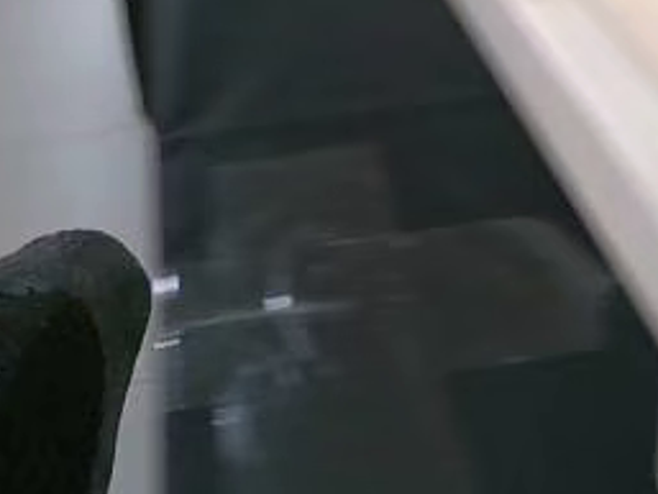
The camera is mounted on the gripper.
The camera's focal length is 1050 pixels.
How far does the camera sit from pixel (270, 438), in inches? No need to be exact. Approximately 10 inches.
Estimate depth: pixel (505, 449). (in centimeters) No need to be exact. It's about 24 centimeters away.
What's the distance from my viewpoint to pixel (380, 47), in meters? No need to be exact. Around 0.39 meters.
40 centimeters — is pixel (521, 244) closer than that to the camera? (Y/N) Y
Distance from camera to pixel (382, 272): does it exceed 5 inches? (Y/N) Y
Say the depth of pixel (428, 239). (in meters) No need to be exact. 0.30 meters from the camera.
